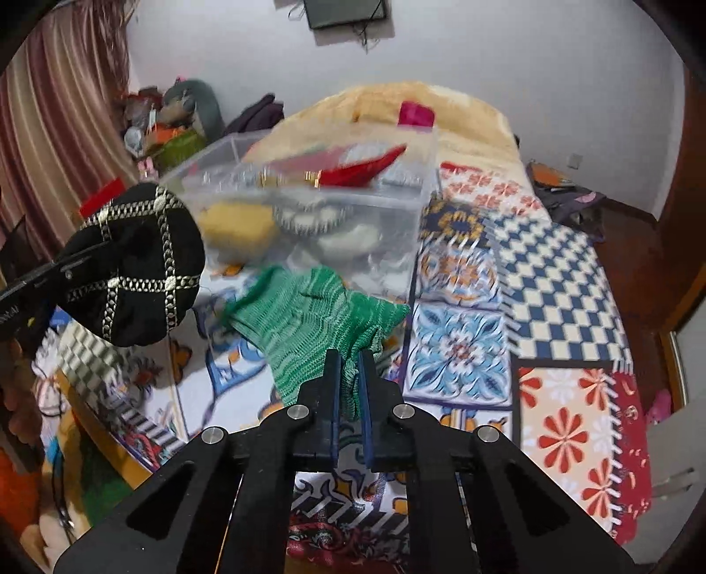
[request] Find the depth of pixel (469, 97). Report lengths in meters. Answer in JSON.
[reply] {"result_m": 0.546}
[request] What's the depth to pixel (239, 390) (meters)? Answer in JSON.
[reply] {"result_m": 0.148}
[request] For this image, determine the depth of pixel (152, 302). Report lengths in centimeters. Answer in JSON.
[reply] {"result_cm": 13.3}
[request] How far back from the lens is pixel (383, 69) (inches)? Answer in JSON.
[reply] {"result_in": 41.2}
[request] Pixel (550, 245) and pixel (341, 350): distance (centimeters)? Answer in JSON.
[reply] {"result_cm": 22.4}
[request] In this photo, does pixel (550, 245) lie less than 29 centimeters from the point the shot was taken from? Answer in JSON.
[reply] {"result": true}
